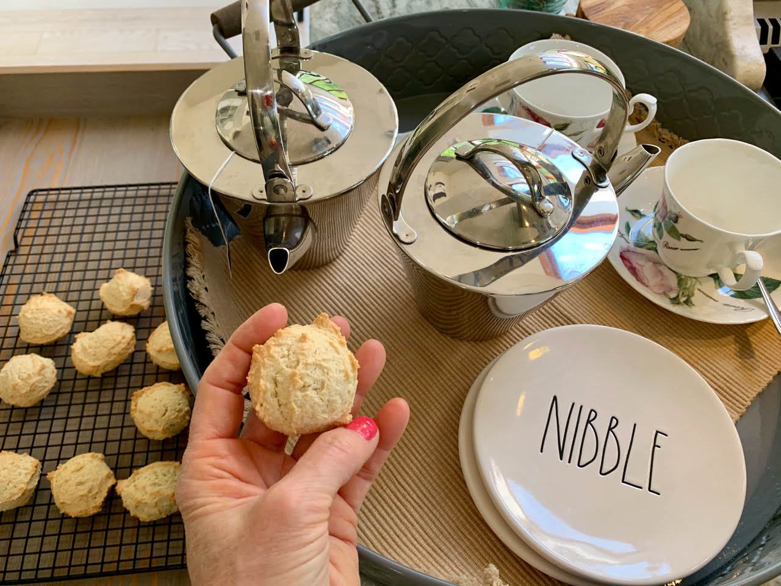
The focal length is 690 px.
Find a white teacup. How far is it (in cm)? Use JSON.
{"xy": [572, 97], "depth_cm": 56.3}
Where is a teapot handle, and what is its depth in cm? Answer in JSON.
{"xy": [491, 91], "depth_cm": 33.7}
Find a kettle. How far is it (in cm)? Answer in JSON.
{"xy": [504, 200], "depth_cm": 39.3}
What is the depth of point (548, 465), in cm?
40.4
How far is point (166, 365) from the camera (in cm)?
54.2
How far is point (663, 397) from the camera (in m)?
0.425
